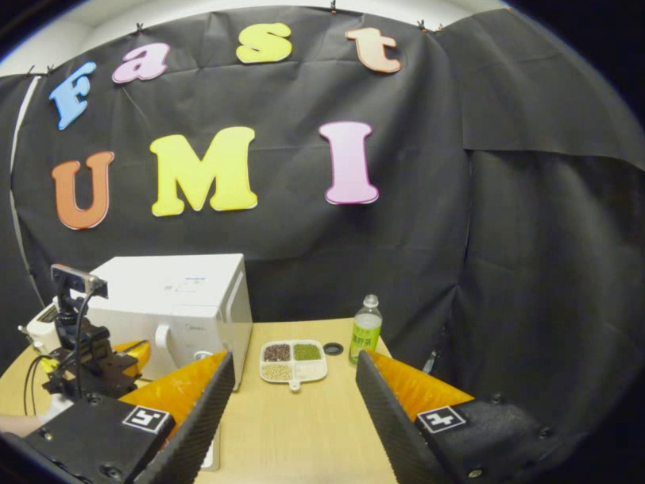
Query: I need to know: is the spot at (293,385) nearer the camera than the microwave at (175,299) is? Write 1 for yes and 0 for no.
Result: 0
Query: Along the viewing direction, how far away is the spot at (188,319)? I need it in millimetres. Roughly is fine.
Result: 355 millimeters
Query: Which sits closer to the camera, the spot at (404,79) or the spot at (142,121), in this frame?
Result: the spot at (142,121)
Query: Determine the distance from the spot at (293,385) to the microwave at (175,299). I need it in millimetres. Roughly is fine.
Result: 326 millimeters
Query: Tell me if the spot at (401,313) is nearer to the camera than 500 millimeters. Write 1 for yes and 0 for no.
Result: 0
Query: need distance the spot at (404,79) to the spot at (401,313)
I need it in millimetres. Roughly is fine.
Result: 995 millimeters
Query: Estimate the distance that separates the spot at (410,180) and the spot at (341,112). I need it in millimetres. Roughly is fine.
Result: 336 millimeters
